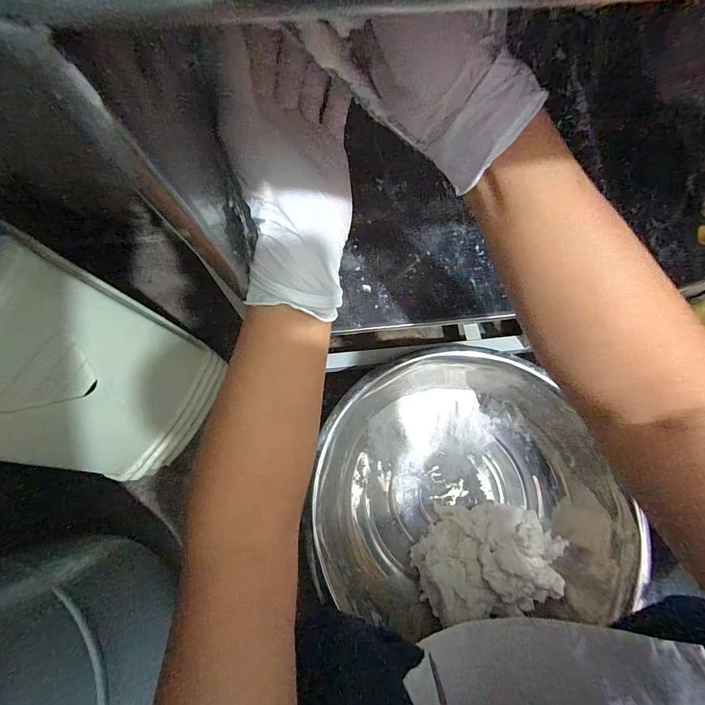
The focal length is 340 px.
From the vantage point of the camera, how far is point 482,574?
497mm

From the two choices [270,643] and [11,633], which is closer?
[270,643]

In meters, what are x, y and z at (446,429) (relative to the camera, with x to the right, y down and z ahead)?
(0.174, 0.143, 0.633)

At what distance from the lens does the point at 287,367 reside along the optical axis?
21.7cm

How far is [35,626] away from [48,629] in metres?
0.011

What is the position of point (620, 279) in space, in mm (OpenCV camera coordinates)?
(139, -38, 177)

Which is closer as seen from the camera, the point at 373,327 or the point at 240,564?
the point at 240,564

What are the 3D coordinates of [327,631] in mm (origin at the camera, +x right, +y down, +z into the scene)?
(-31, 348, 426)

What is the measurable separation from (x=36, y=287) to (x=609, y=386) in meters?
0.467

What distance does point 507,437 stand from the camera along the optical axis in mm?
628

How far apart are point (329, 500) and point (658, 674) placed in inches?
14.42

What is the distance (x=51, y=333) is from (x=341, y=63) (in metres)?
0.358

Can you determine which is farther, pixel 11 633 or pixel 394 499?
pixel 394 499

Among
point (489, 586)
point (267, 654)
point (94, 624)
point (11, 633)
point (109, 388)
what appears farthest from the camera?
point (489, 586)

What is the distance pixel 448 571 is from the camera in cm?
50.9

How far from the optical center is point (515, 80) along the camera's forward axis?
158mm

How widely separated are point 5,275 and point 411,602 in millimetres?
658

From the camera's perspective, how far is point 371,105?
0.203 m

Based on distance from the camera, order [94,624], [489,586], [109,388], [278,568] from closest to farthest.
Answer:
1. [278,568]
2. [94,624]
3. [109,388]
4. [489,586]

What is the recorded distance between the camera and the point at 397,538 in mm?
584

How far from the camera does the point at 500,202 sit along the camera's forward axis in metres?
0.185

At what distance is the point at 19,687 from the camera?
268 millimetres

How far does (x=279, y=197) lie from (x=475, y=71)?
10.9 centimetres
